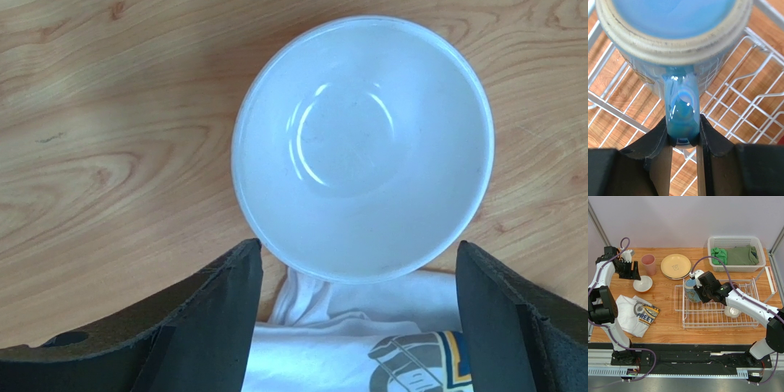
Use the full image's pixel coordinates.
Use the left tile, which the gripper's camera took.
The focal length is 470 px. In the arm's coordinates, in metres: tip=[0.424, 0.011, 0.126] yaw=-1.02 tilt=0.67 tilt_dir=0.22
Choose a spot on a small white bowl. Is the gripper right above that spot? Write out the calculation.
Small white bowl: pixel (361, 144)
Where the gripper would land: (315, 192)
Gap right in the image ≈ 0.025 m
Gap up in the image ≈ 0.022 m
Image right, in the arm's axes = (cos(yaw), sin(yaw)) = (cos(-1.02), sin(-1.02)) = (0.523, -0.852)
Image up, in the arm's axes = (-sin(yaw), cos(yaw)) = (0.852, 0.523)
Move = gap right · image right + gap up · image up = 0.025 · (0.523, -0.852) + 0.022 · (0.852, 0.523) = (0.032, -0.010) m
New position = tip + move = (0.424, 0.011) + (0.032, -0.010) = (0.456, 0.001) m
Distance to move = √(0.032² + (-0.010)²) = 0.034 m
Lined up (within 0.02 m)? 0.034 ≥ 0.02, so no
